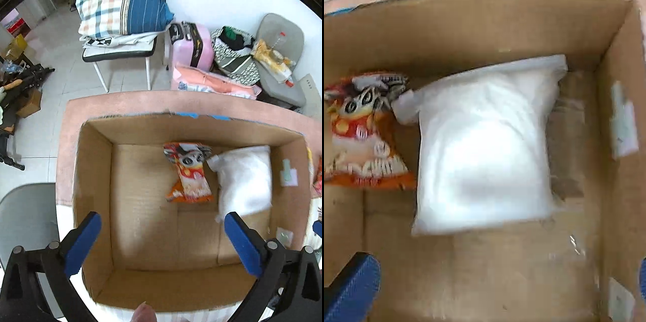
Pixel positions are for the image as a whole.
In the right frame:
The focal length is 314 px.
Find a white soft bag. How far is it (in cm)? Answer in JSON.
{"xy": [483, 146], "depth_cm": 18.7}
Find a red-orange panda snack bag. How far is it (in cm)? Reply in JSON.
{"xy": [366, 131], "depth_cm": 21.1}
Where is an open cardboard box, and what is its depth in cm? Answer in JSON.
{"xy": [632, 105], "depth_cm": 16.7}
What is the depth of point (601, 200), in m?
0.234
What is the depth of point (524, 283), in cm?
23.5
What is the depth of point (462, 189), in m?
0.190
